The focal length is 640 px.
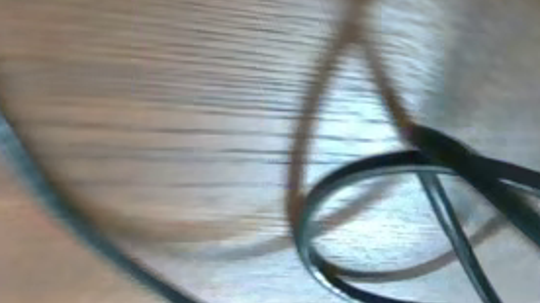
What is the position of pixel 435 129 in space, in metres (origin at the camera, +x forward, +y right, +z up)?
(0.199, 0.051, 0.007)

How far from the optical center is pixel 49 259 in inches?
8.07

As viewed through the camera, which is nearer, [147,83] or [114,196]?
[147,83]

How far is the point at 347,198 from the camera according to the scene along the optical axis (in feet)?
0.698

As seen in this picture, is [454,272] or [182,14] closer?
[182,14]

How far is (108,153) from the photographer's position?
0.180 meters

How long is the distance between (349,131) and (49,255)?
10.2 centimetres

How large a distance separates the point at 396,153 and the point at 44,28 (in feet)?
0.368

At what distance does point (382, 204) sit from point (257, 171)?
0.049 meters

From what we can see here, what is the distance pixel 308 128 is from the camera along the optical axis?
188mm

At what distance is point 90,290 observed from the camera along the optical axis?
8.65 inches

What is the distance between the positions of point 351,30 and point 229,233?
0.272 feet

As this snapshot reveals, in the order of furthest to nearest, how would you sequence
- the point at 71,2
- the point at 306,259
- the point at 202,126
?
the point at 306,259 → the point at 202,126 → the point at 71,2

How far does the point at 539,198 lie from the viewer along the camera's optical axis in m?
0.231

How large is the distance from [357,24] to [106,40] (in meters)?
0.065

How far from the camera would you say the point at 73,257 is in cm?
20.6

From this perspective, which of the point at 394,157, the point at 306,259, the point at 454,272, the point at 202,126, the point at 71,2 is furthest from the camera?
the point at 454,272

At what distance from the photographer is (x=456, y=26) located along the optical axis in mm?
173

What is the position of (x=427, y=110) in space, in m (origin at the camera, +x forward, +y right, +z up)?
(0.193, 0.047, 0.013)

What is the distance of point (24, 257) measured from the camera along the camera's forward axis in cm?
20.2

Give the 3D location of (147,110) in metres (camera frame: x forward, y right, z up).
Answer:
(0.172, -0.033, 0.011)
